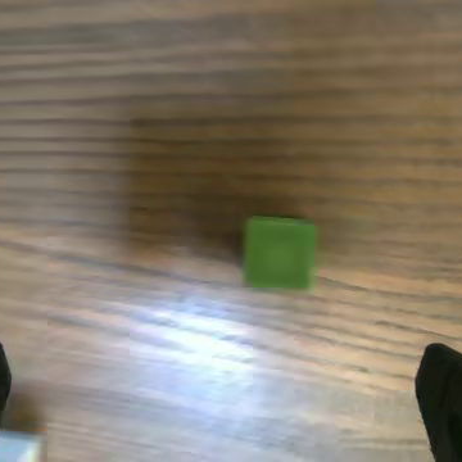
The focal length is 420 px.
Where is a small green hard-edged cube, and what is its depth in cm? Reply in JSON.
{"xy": [281, 238], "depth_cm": 16.7}
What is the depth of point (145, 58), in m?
0.191
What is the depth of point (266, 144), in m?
0.191
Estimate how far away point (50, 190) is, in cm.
20.0
